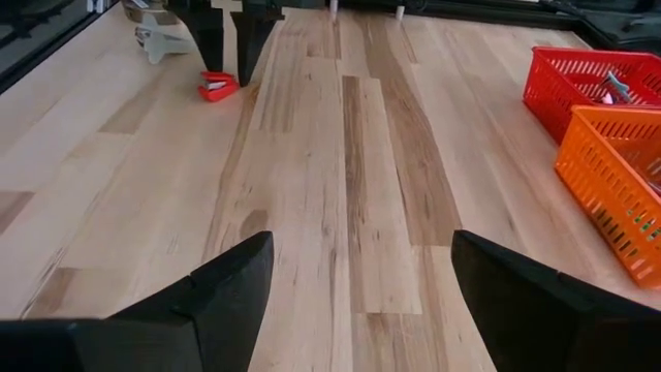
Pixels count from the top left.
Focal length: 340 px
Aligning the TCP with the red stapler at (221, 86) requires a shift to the left.
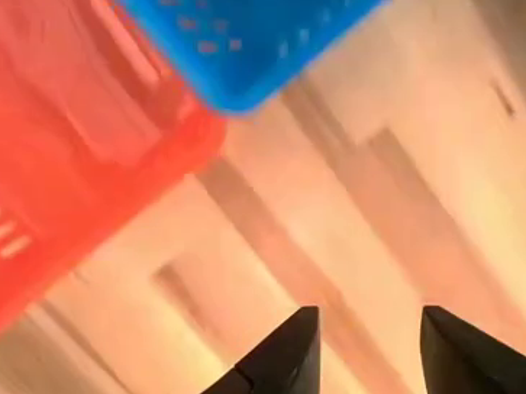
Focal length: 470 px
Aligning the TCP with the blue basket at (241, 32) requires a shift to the left.
